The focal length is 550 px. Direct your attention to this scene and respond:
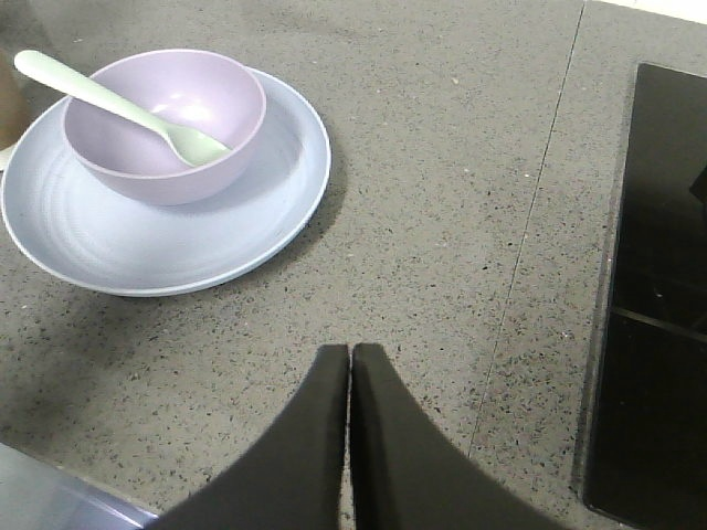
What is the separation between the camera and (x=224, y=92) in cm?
43.1

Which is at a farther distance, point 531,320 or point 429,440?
point 531,320

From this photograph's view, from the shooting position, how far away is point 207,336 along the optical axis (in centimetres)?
32.4

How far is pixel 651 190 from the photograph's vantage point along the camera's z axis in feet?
1.347

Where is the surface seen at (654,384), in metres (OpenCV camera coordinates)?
(0.171, 0.078, 0.314)

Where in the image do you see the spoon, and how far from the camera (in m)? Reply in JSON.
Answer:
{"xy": [118, 104], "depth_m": 0.386}

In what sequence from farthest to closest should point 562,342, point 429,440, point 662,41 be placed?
point 662,41, point 562,342, point 429,440

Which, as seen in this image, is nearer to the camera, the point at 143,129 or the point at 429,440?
the point at 429,440

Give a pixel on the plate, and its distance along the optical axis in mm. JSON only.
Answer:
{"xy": [112, 236], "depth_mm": 359}

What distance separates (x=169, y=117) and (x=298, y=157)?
105 mm

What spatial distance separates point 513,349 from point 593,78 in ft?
1.003

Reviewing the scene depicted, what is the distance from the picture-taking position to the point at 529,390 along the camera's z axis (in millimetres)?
314

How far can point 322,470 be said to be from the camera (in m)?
0.071

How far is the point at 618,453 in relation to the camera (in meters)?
0.288

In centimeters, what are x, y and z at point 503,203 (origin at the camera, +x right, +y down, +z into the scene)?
(11.0, -3.3, 40.1)

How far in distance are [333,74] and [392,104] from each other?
6.4cm

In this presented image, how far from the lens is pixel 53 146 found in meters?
0.396

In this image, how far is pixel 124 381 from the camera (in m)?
0.306

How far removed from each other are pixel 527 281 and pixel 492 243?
35 mm

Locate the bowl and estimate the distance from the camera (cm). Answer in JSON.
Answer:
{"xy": [102, 144], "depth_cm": 39.2}
